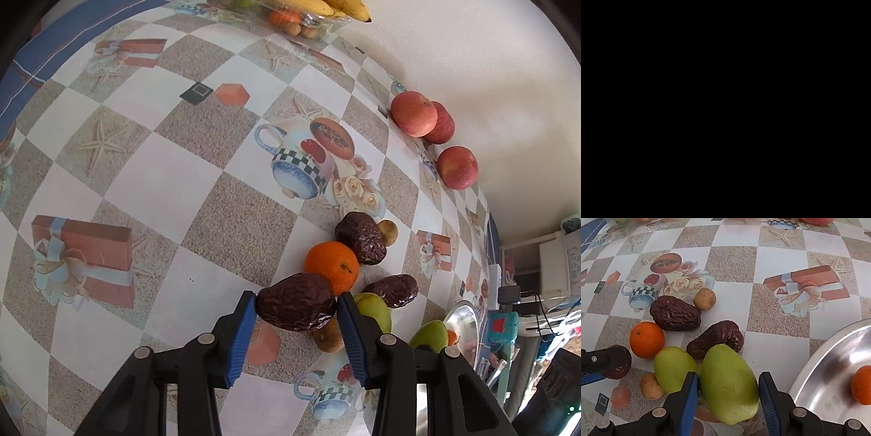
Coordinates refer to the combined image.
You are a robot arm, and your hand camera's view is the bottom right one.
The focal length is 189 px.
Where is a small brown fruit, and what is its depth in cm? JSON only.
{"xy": [705, 299], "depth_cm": 19.4}
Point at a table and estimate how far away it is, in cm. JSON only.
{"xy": [783, 265], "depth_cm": 21.7}
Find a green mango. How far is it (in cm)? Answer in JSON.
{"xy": [729, 383], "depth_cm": 10.8}
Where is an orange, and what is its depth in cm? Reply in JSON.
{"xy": [647, 339], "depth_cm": 17.2}
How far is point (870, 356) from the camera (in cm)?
15.2
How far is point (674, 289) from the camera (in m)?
0.232
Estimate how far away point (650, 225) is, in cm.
32.8
